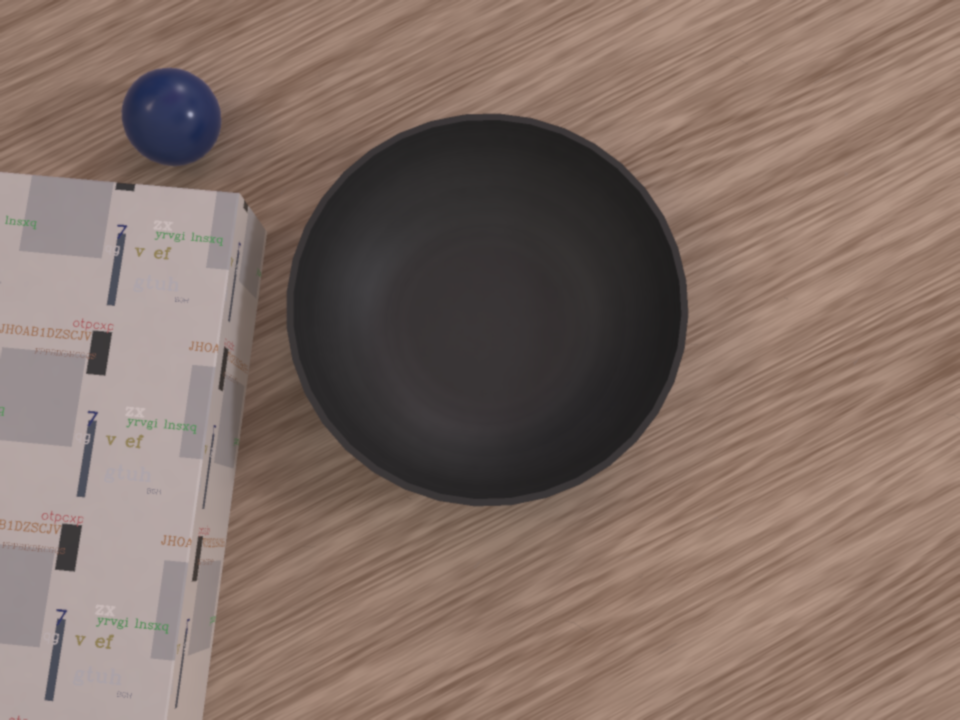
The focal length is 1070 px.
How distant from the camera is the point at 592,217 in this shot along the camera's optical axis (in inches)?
19.02

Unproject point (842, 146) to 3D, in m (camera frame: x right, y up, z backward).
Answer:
(0.172, 0.101, -0.508)

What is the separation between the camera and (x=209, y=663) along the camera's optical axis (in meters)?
0.47

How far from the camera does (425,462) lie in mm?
460

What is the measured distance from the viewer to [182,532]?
0.42 m

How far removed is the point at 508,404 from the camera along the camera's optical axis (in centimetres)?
48.4

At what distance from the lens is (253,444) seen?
486 mm

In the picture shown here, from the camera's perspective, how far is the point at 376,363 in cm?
48.2

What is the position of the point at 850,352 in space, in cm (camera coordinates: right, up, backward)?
(17.0, 0.3, -49.1)

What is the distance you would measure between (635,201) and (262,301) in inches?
6.97

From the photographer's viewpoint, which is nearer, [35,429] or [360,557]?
[35,429]

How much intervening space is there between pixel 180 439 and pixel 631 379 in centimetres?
19.1

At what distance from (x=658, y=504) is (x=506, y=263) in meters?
0.13

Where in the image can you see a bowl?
(487, 309)

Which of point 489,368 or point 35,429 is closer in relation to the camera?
point 35,429

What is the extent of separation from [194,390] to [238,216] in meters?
0.08

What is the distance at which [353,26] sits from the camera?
20.48 inches

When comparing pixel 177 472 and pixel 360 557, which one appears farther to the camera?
pixel 360 557
